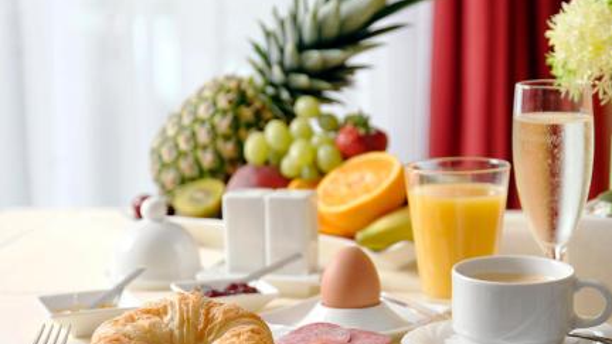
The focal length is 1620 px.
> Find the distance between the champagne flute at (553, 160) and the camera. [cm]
125.8 centimeters
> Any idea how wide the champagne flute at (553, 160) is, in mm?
59 millimeters
